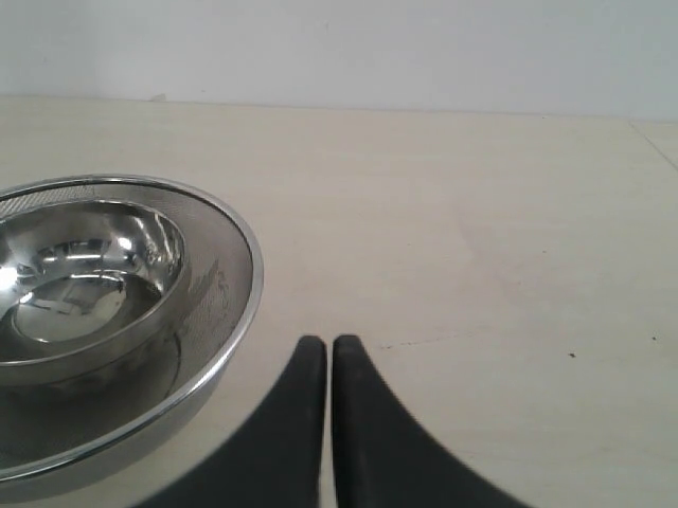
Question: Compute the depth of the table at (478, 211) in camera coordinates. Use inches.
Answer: Approximately 18.2 inches

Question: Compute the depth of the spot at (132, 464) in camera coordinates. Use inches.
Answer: Approximately 10.3 inches

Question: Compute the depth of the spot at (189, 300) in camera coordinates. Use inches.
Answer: Approximately 12.3 inches

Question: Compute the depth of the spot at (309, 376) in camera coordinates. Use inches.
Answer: Approximately 3.7 inches

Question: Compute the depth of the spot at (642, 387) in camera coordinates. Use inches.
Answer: Approximately 12.1 inches

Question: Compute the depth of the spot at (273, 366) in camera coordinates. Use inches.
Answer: Approximately 12.4 inches

